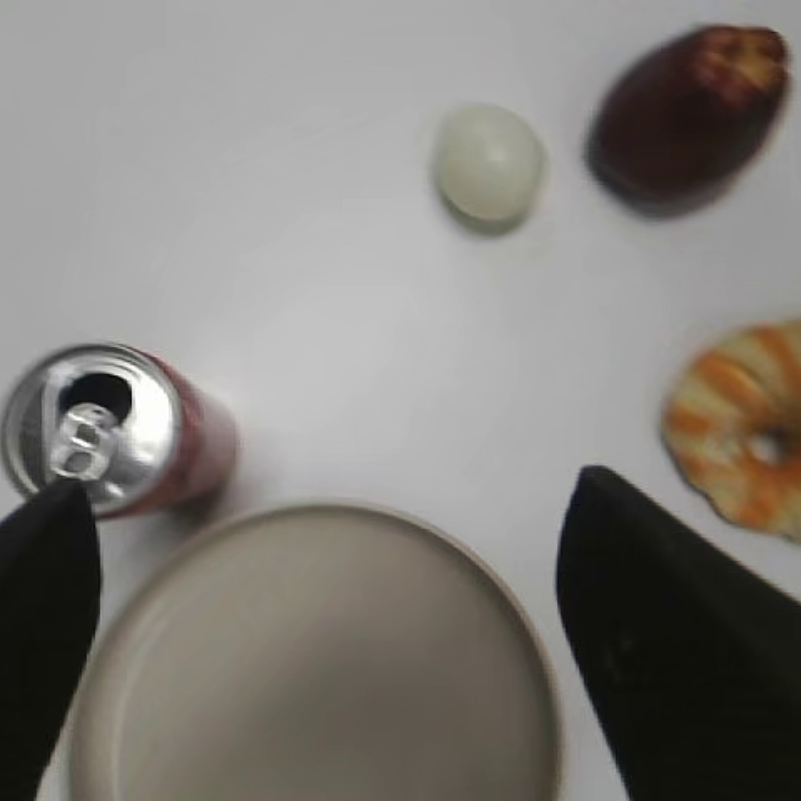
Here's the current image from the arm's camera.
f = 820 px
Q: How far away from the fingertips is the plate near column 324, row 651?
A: 26 centimeters
